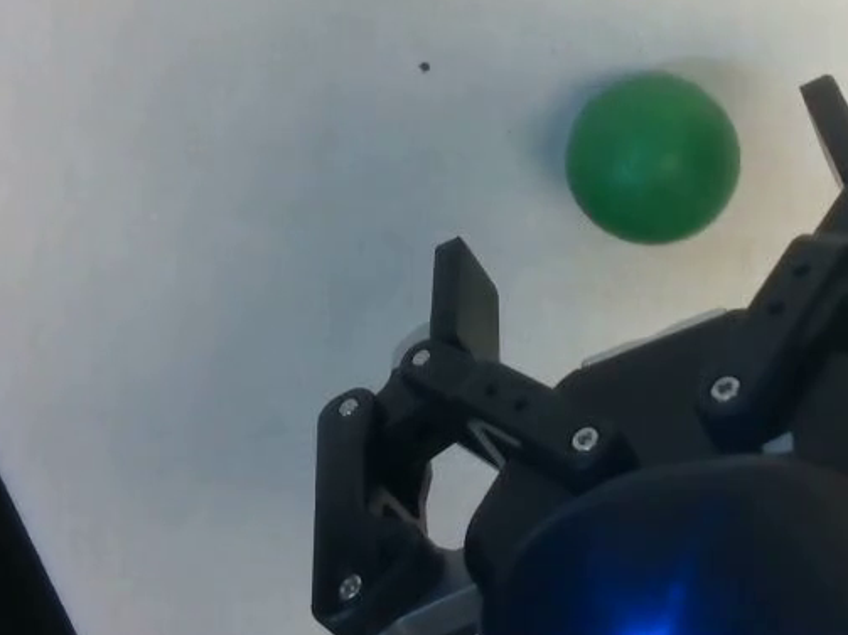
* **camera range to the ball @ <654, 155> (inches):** 10
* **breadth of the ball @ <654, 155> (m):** 0.04
